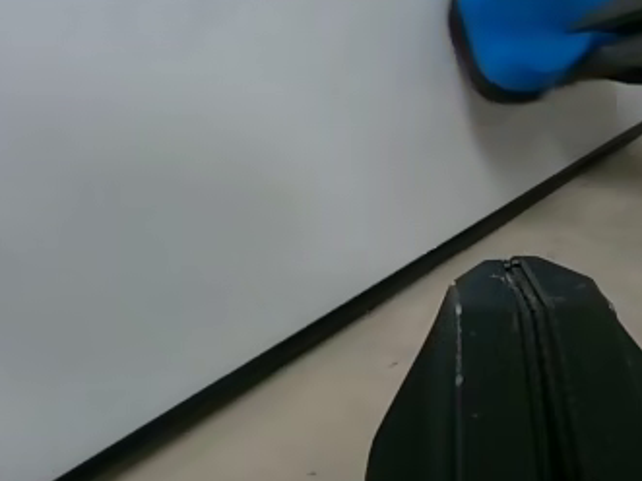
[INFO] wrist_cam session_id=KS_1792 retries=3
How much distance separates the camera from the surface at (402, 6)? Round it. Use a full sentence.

The camera is separated from the surface at (402, 6) by 17 centimeters.

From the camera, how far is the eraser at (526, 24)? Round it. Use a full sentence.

The photo places the eraser at (526, 24) at a depth of 18 centimeters.

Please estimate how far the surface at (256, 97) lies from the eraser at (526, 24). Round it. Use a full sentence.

distance from the surface at (256, 97) to the eraser at (526, 24) is roughly 7 centimeters

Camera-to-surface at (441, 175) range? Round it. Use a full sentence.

The distance from the camera to the surface at (441, 175) is 20 centimeters.

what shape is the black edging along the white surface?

It's a long, straight, narrow strip.

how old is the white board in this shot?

The photo doesn't show the board's age, so I can't tell.

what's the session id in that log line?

KS_1792

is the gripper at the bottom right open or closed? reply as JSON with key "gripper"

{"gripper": "closed"}

